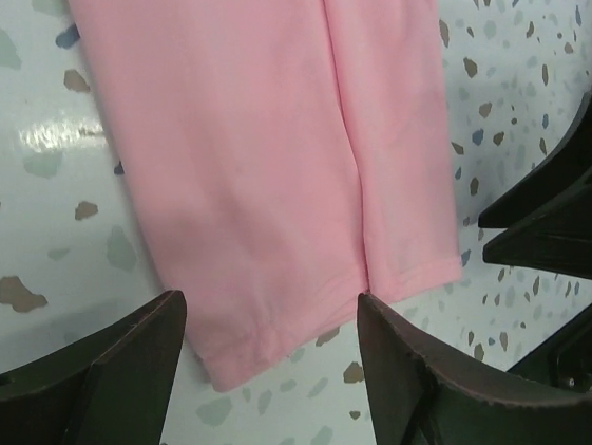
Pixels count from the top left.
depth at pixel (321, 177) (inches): 9.9
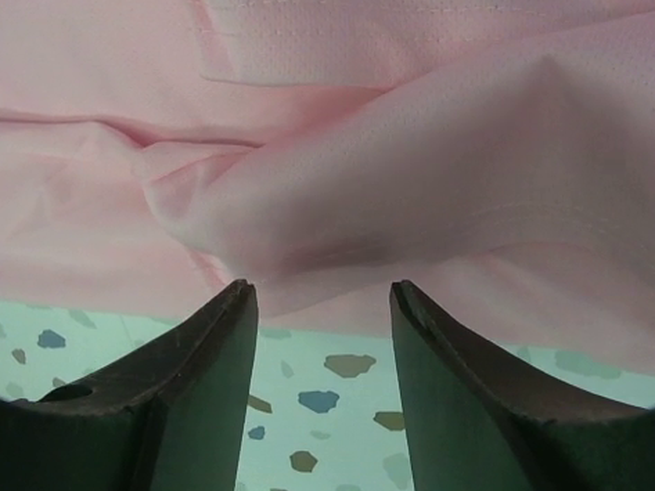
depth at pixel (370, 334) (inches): 7.8
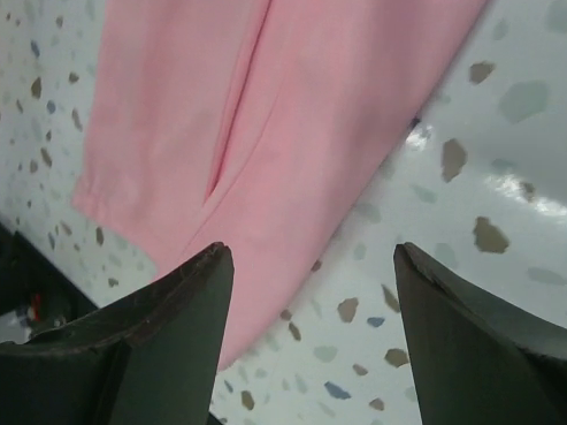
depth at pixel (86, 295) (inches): 19.4
